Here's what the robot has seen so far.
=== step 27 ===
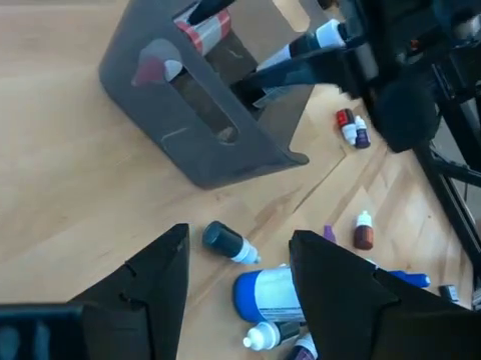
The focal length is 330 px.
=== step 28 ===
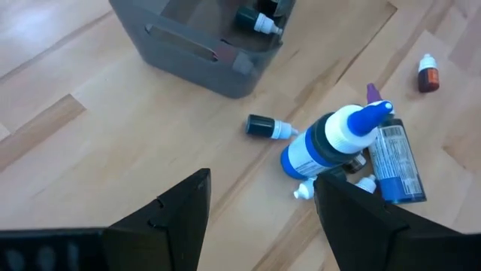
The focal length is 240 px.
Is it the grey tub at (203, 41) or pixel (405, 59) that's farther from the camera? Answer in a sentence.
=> Pixel (405, 59) is deeper.
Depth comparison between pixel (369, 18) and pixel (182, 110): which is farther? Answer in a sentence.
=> Pixel (369, 18) is more distant.
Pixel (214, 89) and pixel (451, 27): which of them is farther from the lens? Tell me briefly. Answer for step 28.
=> Looks like pixel (451, 27).
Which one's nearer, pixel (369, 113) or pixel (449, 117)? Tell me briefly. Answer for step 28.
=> Pixel (369, 113), it seems.
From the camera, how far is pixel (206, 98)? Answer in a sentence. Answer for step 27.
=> I'd say 18.0 cm.
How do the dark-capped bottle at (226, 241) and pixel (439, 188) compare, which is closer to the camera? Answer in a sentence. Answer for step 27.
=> The dark-capped bottle at (226, 241) is in front.
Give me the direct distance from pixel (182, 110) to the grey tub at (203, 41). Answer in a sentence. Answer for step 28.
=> They're about 7.9 cm apart.
